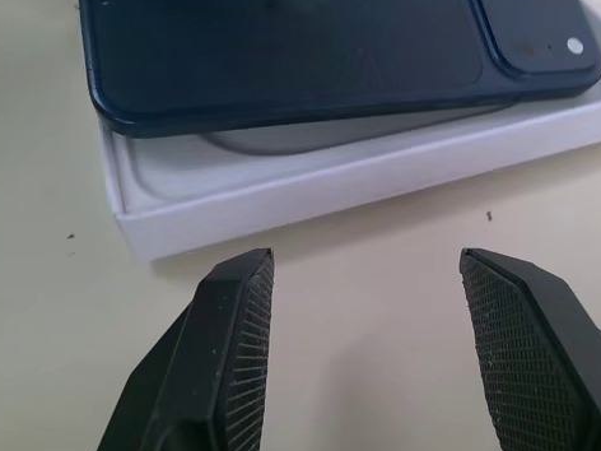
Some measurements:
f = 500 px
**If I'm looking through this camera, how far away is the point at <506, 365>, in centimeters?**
It's 7.8 cm away.

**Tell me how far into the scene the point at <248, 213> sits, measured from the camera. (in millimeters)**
140 mm or so.

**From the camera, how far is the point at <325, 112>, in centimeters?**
I'd say 13.6 cm.

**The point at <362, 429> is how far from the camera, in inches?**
Roughly 4.2 in.

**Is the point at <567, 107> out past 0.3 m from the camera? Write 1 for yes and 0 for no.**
0

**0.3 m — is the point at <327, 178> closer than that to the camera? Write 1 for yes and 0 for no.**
1

